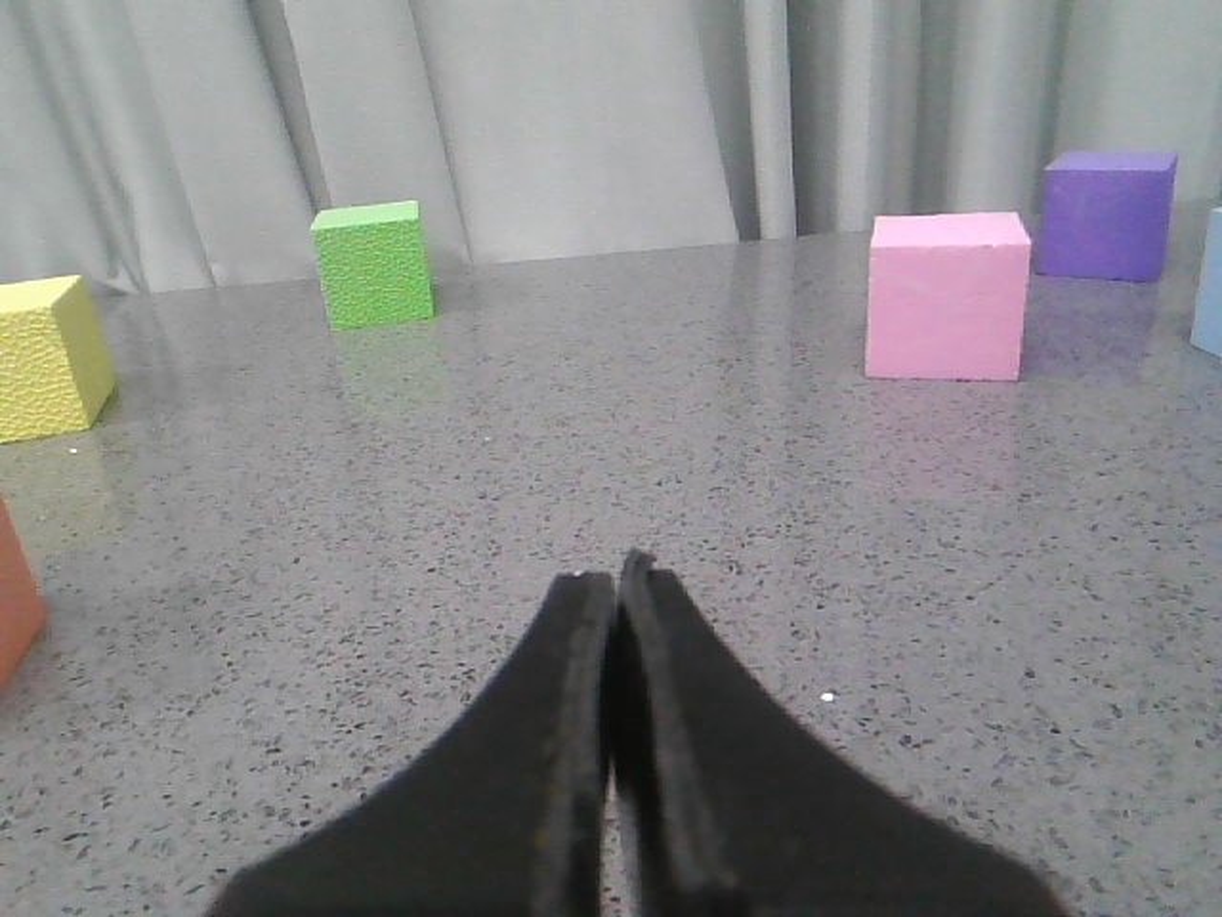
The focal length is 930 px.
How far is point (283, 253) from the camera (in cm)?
67.6
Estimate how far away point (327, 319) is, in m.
0.582
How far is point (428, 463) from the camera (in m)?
0.377
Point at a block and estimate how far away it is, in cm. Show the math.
Position in the image: (948, 272)
Endpoints: (946, 377), (950, 214)
Size in pixels = √((950 - 946)² + (377 - 214)²) = 163 px
True size ≈ 7.5 cm
Depth = focal length · true size / size in pixels = 930 · 7.5 / 163 = 42.8 cm
